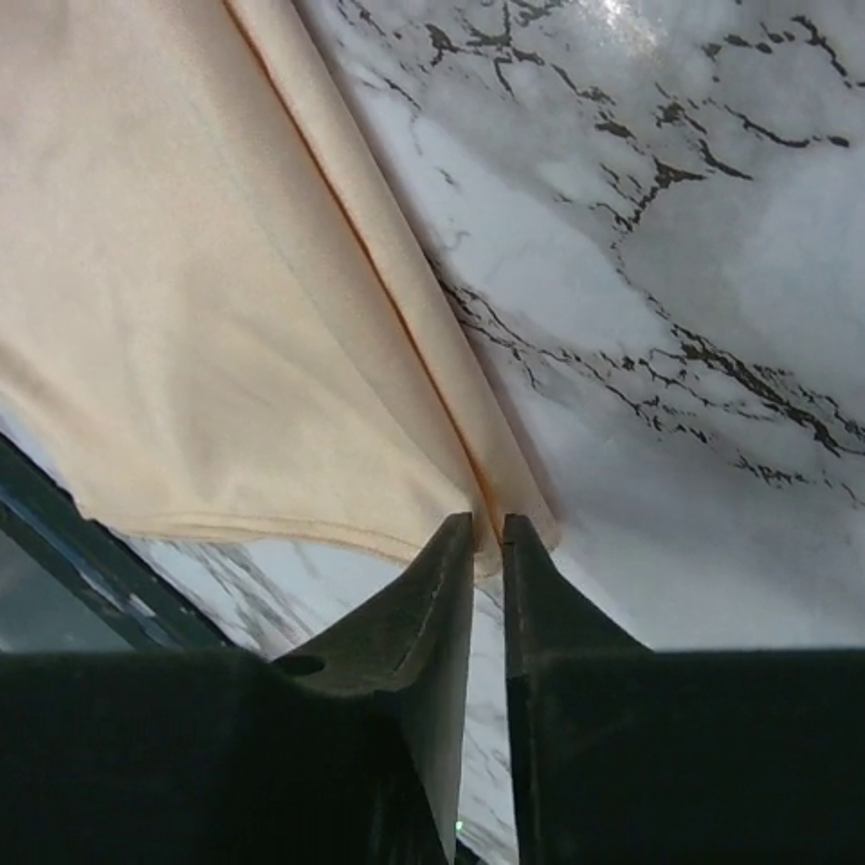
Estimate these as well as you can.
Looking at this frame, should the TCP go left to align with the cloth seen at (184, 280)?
yes

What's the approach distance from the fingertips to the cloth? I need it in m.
Close to 0.065 m.

